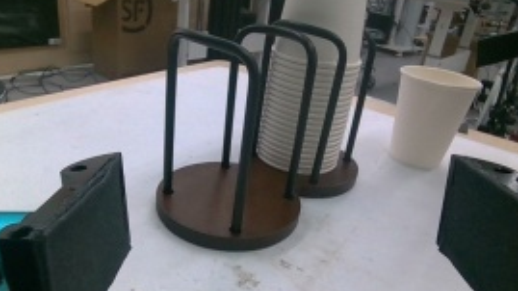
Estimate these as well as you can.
Guess the length of the cup @ (x=438, y=91). (in centimeters) No need to be exact.
Answer: 11 centimetres
the cup @ (x=438, y=91) how wide
(in centimeters) No need to be exact.
Answer: 6 centimetres
How far away from the viewer does the cup @ (x=438, y=91) sit, in centimeters? No need to be exact.
Answer: 39 centimetres
